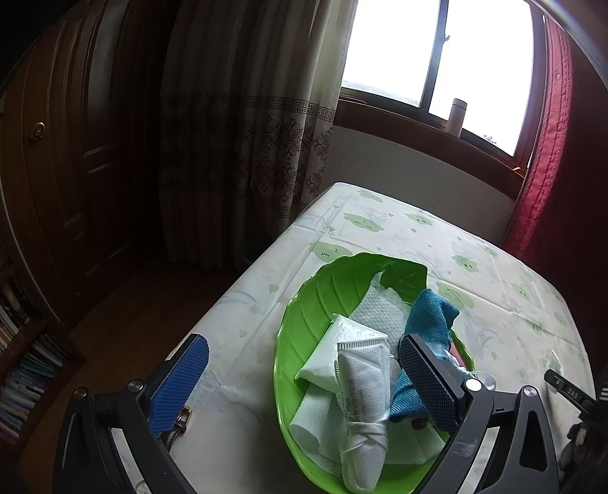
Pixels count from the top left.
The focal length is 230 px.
- Tell me the distance from the viewpoint to the spot at pixel (x=386, y=235).
- 0.374 m
- What depth would a depth sensor at the camera report for the green leaf-shaped bowl at (x=304, y=304)?
- 0.195 m
- Measure the straight-line distance from the teal knitted cloth at (x=429, y=315) to the green leaf-shaped bowl at (x=304, y=304).
- 0.102 m
- Check which of the spot at pixel (x=441, y=274) and the spot at pixel (x=349, y=390) is farther from the camera.
- the spot at pixel (x=441, y=274)
